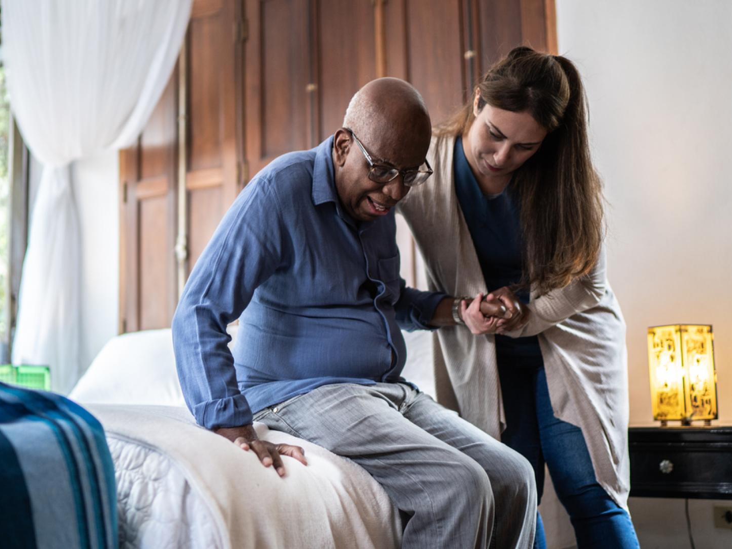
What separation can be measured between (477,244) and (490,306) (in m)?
0.23

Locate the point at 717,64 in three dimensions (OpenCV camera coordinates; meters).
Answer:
(1.15, -0.69, 2.74)

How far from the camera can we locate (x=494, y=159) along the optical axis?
178 cm

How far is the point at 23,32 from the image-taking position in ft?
11.1

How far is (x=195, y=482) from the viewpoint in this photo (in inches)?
41.4

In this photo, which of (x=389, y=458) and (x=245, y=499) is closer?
(x=245, y=499)

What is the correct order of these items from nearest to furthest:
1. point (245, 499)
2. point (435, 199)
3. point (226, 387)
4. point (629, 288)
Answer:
point (245, 499)
point (226, 387)
point (435, 199)
point (629, 288)

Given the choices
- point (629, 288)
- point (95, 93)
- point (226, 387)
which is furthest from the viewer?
point (95, 93)

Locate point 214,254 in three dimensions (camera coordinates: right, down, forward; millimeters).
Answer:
(-258, -33, 1382)

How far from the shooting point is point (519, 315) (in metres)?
1.79

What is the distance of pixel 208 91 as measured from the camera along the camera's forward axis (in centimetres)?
378

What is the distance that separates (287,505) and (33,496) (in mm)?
380

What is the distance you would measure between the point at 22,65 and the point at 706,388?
9.65 ft

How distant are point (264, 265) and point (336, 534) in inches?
18.5

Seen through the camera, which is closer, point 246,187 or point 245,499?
point 245,499

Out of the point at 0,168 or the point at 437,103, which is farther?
the point at 0,168

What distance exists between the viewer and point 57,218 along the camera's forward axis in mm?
3862

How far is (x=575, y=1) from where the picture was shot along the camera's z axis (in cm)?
295

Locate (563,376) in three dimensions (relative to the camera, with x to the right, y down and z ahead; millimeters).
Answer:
(435, 226, 1830)

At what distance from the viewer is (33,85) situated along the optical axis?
3.50m

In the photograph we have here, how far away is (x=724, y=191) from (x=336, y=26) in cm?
167

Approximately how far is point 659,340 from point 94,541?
197 cm

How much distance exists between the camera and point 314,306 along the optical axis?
1517 millimetres
